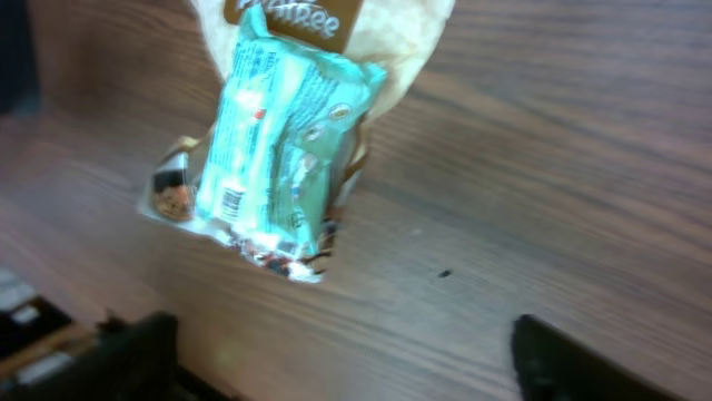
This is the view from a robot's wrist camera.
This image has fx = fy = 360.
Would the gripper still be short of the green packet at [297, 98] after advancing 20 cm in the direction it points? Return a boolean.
false
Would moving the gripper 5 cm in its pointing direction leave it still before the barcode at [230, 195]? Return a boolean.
true
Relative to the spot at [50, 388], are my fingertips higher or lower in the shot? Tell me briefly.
The fingertips are higher in the shot.
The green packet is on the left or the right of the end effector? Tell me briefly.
Left for the green packet.
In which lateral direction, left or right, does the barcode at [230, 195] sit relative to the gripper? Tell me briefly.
Pretty sure it's left.
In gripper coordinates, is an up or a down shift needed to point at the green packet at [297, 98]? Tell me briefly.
You'd move up.
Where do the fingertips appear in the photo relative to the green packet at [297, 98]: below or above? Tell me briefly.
In the photo, the fingertips are below the green packet at [297, 98].
